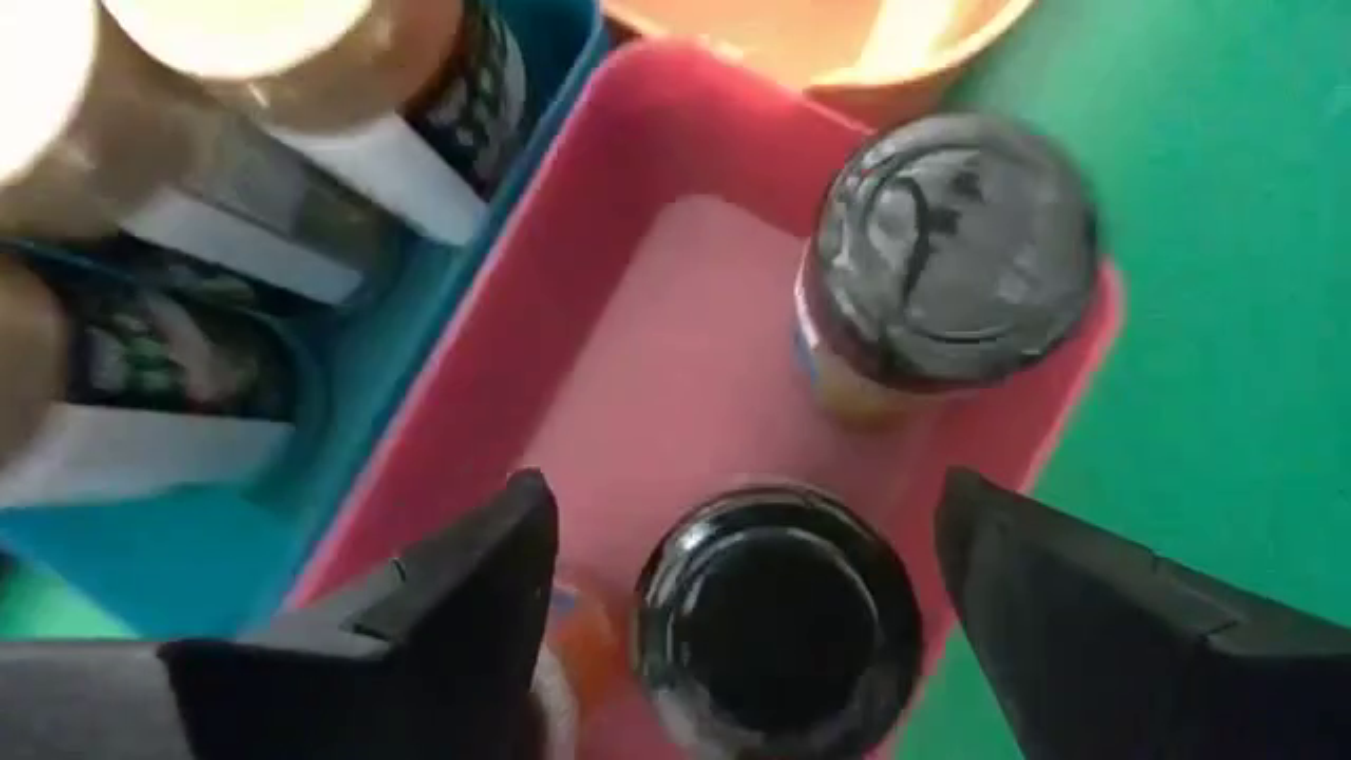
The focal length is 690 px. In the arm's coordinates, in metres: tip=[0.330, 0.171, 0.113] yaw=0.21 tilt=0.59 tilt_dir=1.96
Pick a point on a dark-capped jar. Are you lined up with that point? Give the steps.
Dark-capped jar: at (779, 621)
Spot straight below the gripper: (745, 506)
Gap right in the image ≈ 0.006 m
Gap up in the image ≈ -0.017 m
Image right, in the arm's axes = (cos(yaw), sin(yaw)) = (cos(0.21), sin(0.21)) = (0.978, 0.208)
Image up, in the arm's axes = (-sin(yaw), cos(yaw)) = (-0.208, 0.978)
Move = gap right × image right + gap up × image up = 0.006 × (0.978, 0.208) + (-0.017) × (-0.208, 0.978) = (0.009, -0.015) m
Target = tip + move = (0.330, 0.171) + (0.009, -0.015) = (0.339, 0.156) m
Distance to move = √(0.009² + (-0.015)²) = 0.017 m
Lined up (within 0.02 m)? 0.017 < 0.02, so yes
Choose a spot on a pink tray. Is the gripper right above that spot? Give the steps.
Pink tray: at (657, 296)
Spot straight below the gripper: (745, 506)
Gap right in the image ≈ -0.029 m
Gap up in the image ≈ 0.072 m
Image right, in the arm's axes = (cos(yaw), sin(yaw)) = (cos(0.21), sin(0.21)) = (0.978, 0.208)
Image up, in the arm's axes = (-sin(yaw), cos(yaw)) = (-0.208, 0.978)
Move = gap right × image right + gap up × image up = -0.029 × (0.978, 0.208) + 0.072 × (-0.208, 0.978) = (-0.043, 0.064) m
Target = tip + move = (0.330, 0.171) + (-0.043, 0.064) = (0.287, 0.235) m
Distance to move = √((-0.043)² + 0.064²) = 0.077 m
Lined up (within 0.02 m)? 0.077 ≥ 0.02, so no
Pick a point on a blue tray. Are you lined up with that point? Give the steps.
Blue tray: at (528, 127)
Spot straight below the gripper: (745, 506)
Gap right in the image ≈ -0.054 m
Gap up in the image ≈ 0.101 m
Image right, in the arm's axes = (cos(yaw), sin(yaw)) = (cos(0.21), sin(0.21)) = (0.978, 0.208)
Image up, in the arm's axes = (-sin(yaw), cos(yaw)) = (-0.208, 0.978)
Move = gap right × image right + gap up × image up = -0.054 × (0.978, 0.208) + 0.101 × (-0.208, 0.978) = (-0.074, 0.088) m
Target = tip + move = (0.330, 0.171) + (-0.074, 0.088) = (0.256, 0.259) m
Distance to move = √((-0.074)² + 0.088²) = 0.115 m
Lined up (within 0.02 m)? 0.115 ≥ 0.02, so no
